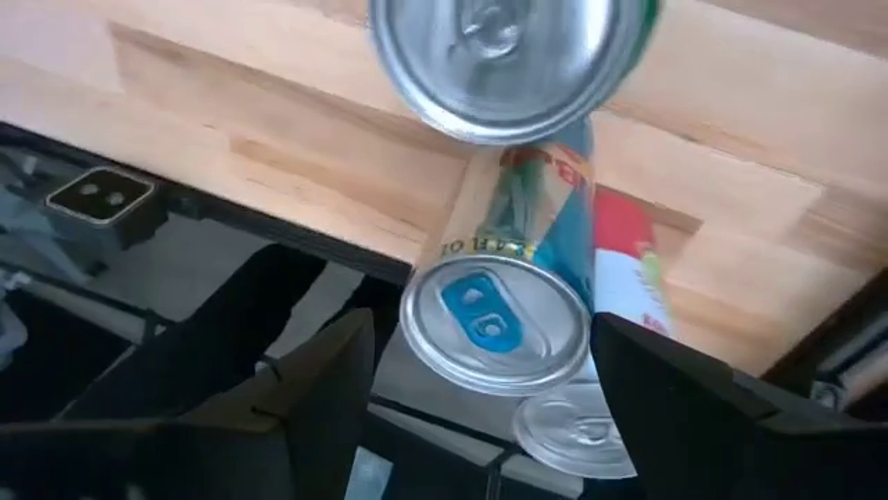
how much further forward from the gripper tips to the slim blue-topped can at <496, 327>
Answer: about 0.9 cm
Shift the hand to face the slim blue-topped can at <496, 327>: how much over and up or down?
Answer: right 0.1 cm; down 0.6 cm
